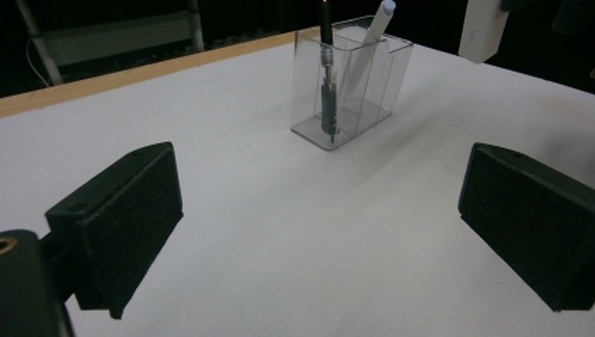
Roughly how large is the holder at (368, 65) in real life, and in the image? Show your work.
True size ≈ 13.6 cm
Opposite edges: (347, 141), (355, 19)
Size in the image = √((355 - 347)² + (141 - 19)²) = 122 px
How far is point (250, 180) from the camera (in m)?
0.270
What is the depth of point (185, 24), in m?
1.732
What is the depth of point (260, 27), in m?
2.661
